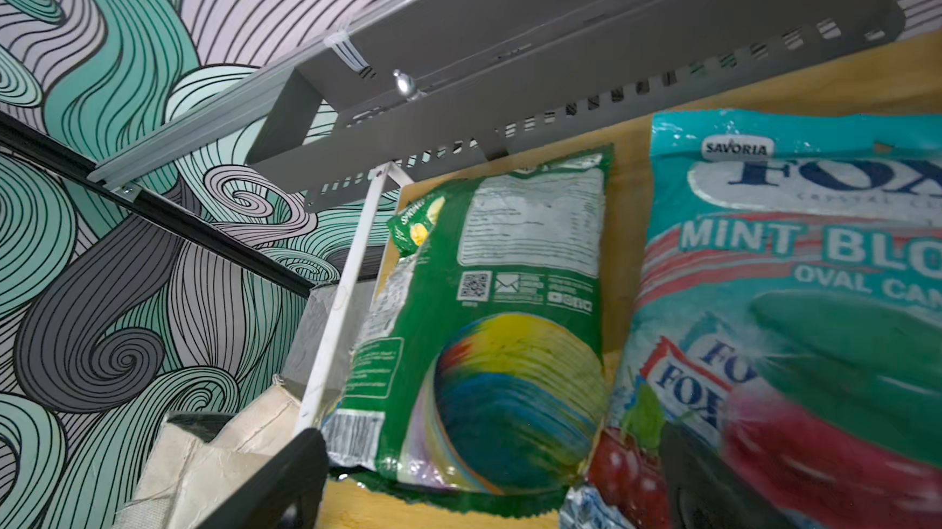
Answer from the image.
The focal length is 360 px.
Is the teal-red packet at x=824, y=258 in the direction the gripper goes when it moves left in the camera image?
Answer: no
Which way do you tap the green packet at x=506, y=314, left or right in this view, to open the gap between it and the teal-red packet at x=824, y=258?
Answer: left
